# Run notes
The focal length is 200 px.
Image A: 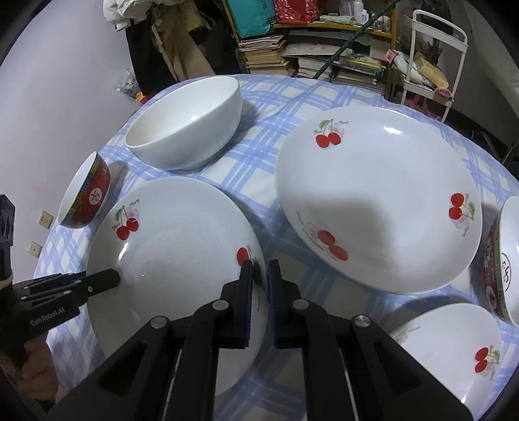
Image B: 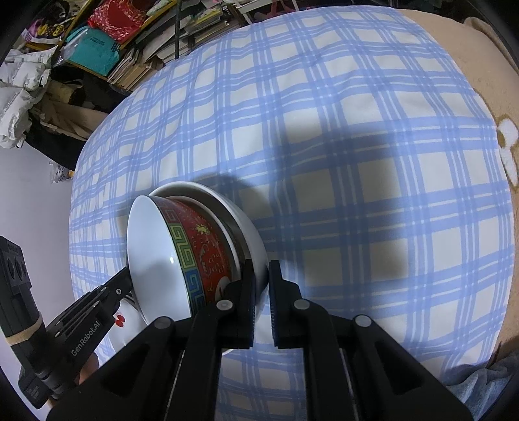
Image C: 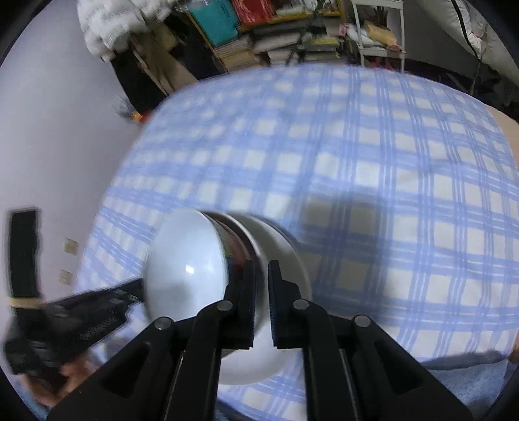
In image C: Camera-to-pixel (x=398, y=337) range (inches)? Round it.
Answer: 5 in
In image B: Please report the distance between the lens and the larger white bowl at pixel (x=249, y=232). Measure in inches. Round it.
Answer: 5 in
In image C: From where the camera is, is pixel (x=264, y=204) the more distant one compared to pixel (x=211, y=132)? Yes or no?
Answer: no
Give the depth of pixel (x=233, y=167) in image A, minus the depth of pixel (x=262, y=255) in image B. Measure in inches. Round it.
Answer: 2 in
